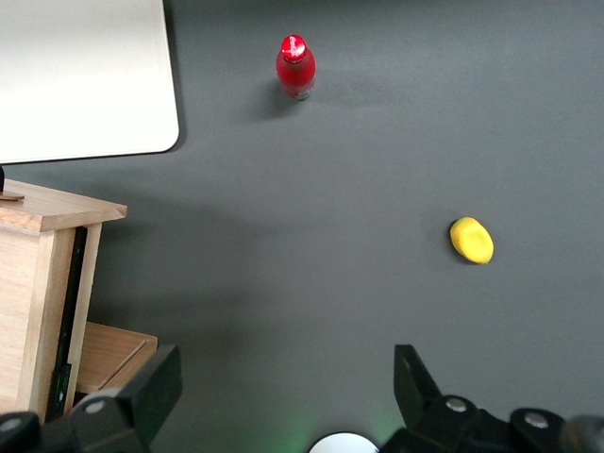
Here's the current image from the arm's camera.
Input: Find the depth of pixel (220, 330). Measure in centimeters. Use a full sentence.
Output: The range from the camera to pixel (220, 330) is 64.6 centimetres.
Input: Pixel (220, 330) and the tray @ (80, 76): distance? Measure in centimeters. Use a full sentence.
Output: The distance from pixel (220, 330) to the tray @ (80, 76) is 47.6 centimetres.
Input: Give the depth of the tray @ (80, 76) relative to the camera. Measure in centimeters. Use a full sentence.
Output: From where the picture was taken, the tray @ (80, 76) is about 57.1 centimetres away.
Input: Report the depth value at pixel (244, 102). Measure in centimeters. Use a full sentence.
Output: Pixel (244, 102) has a depth from the camera of 58.3 centimetres.
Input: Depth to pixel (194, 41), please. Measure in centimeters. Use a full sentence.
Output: Pixel (194, 41) is at a depth of 56.7 centimetres.
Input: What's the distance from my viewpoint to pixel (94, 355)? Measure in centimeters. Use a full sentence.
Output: Seen from the camera, pixel (94, 355) lies at a depth of 55.6 centimetres.
